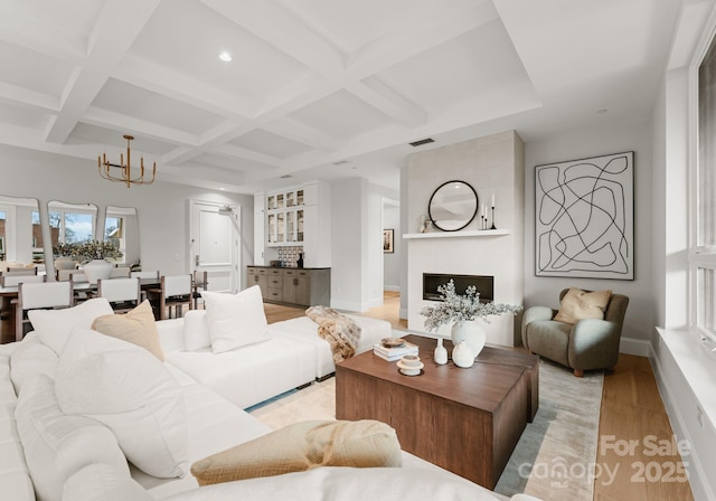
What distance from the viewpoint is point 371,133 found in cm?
468

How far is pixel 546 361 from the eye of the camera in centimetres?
340

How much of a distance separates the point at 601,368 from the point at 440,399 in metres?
2.24

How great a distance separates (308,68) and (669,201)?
10.3ft

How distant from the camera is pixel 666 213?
99.4 inches

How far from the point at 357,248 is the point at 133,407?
17.6 feet

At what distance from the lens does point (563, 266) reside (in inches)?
158

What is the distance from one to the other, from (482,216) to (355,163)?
226cm

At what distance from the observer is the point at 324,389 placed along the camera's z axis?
2.70m

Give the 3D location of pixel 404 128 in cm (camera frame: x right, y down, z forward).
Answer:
(59, -156, 430)

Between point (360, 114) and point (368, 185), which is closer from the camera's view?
point (360, 114)

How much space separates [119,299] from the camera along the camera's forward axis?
400 cm

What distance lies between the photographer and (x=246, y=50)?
2.81 meters

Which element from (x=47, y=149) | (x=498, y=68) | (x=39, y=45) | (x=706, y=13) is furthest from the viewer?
(x=47, y=149)

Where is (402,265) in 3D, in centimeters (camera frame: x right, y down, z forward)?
(75, 26, 570)

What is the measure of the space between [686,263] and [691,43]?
149cm

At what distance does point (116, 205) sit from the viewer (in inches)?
232

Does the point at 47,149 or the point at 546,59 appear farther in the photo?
the point at 47,149

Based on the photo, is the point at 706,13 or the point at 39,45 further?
the point at 39,45

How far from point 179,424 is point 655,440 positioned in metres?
2.59

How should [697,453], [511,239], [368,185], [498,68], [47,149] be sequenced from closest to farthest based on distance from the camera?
[697,453]
[498,68]
[511,239]
[47,149]
[368,185]

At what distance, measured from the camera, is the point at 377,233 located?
678 cm

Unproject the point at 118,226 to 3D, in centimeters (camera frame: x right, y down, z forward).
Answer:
(-418, -42, 588)
